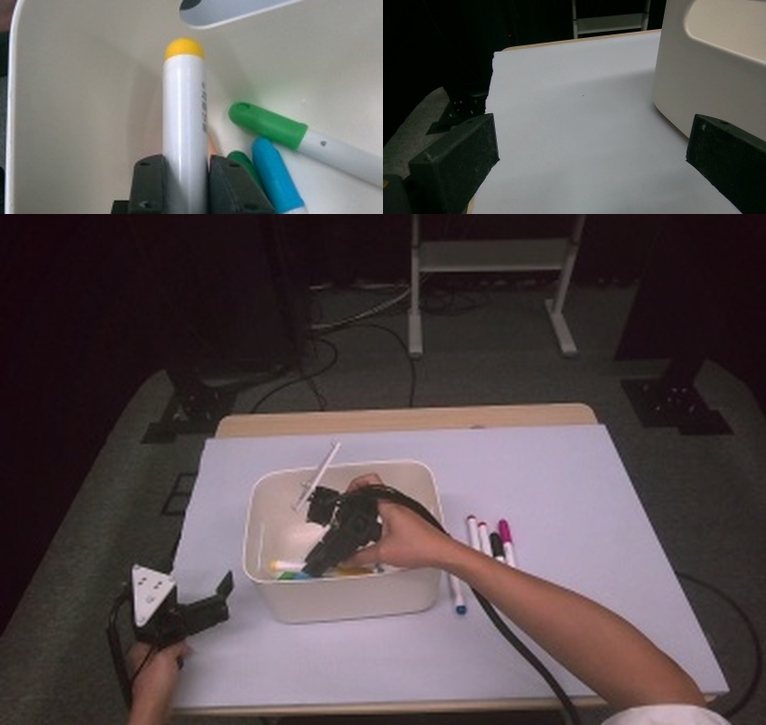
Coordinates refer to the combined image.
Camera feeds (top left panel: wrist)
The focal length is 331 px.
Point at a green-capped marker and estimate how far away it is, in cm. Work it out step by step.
Location: (356, 161)
Opposite edges: (347, 173), (357, 150)
Apparent span = sqrt((357 - 347)^2 + (173 - 150)^2) = 25 px
True span: about 1.4 cm
Distance = focal length * true span / apparent span = 331 * 1.4 / 25 = 18.5 cm
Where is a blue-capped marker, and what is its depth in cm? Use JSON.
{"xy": [279, 184], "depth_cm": 18.4}
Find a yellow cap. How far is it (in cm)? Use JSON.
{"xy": [184, 49], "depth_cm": 11.4}
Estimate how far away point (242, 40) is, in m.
0.16
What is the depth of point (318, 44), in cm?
17.0
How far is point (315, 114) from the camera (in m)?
0.20
